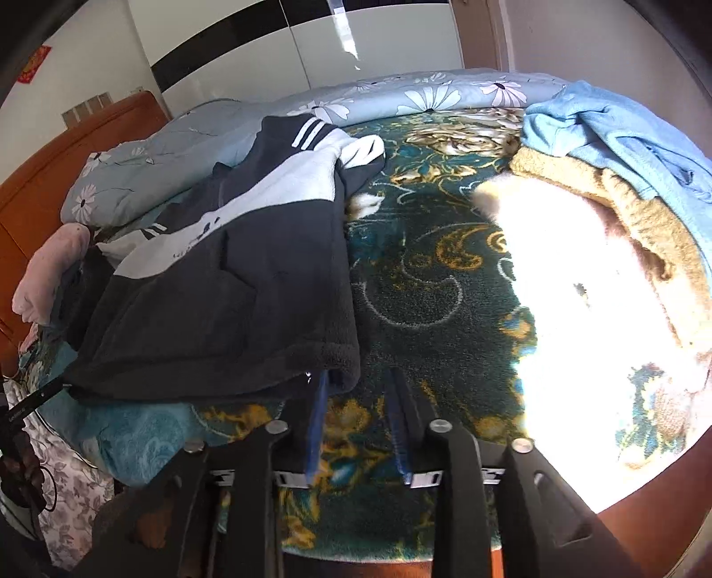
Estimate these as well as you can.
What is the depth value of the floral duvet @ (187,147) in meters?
approximately 0.861 metres
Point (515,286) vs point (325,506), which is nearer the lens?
point (325,506)
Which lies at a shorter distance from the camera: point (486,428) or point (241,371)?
point (486,428)
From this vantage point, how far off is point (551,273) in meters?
approximately 0.167 metres
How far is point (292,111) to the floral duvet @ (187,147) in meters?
approximately 0.600 metres
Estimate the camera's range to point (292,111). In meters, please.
approximately 0.625 metres
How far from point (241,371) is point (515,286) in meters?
approximately 0.199 metres
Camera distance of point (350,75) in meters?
approximately 1.301 metres
